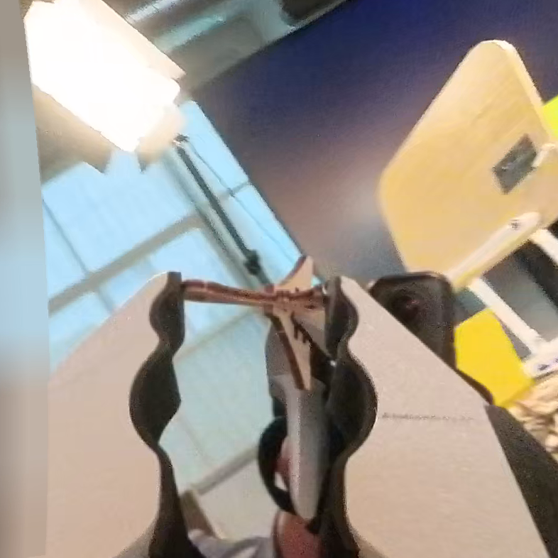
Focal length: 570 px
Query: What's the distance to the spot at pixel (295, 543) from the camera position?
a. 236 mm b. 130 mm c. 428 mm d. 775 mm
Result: a
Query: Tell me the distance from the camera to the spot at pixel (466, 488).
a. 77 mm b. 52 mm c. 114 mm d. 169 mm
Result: a
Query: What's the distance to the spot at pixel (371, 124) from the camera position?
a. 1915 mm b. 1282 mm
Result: a
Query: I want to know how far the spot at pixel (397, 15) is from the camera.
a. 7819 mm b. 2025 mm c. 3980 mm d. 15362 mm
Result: b
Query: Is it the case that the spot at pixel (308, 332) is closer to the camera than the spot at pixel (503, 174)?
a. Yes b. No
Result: a
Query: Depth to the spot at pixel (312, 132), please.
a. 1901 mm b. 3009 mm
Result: a
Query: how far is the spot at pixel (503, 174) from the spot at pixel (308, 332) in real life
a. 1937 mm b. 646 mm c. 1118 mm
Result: b
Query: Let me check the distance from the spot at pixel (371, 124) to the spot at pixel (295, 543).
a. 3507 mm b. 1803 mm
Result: b
